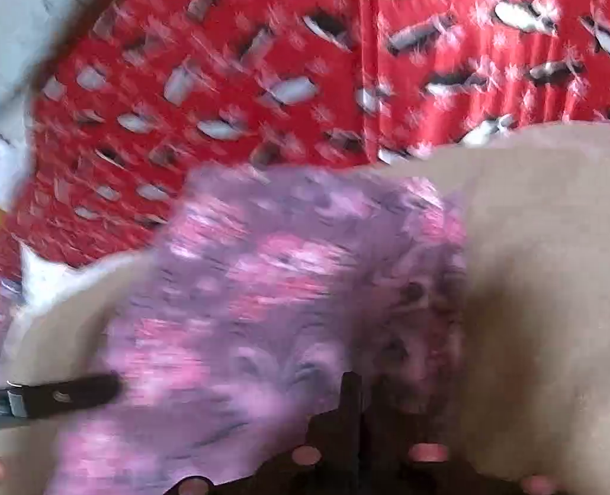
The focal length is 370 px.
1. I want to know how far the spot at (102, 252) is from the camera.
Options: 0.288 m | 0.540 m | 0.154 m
0.540 m
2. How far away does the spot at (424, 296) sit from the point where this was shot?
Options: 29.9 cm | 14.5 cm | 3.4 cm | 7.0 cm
14.5 cm
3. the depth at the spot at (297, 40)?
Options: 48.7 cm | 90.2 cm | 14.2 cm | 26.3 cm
26.3 cm
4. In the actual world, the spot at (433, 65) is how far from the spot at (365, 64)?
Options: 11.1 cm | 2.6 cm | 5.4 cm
5.4 cm
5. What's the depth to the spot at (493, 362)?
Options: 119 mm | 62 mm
119 mm
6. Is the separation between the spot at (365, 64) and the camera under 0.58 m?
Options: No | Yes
Yes
